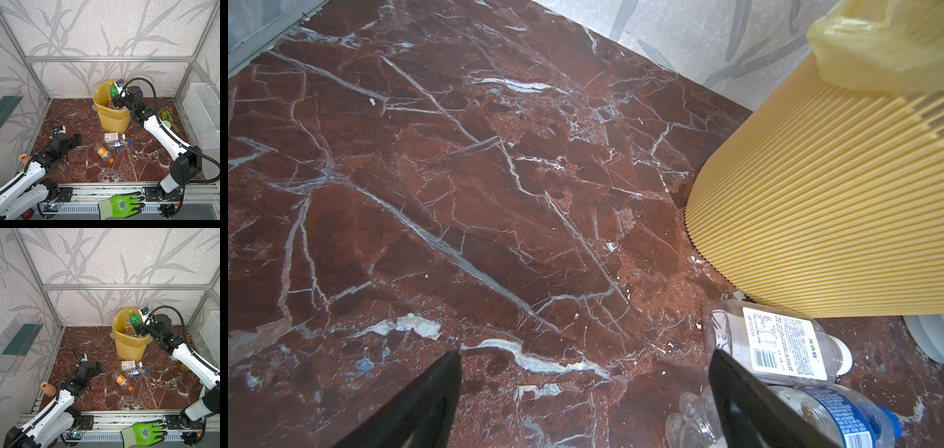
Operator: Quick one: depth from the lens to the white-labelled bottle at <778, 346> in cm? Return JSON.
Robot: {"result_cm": 24.5}
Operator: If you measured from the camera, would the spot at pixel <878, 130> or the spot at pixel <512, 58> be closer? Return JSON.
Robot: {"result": "spot at pixel <878, 130>"}
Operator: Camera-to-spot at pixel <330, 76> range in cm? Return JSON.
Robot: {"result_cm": 24.9}
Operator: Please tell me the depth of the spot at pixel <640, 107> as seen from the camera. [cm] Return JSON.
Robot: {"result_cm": 38.8}
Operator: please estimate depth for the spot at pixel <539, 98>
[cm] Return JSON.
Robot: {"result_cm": 32.8}
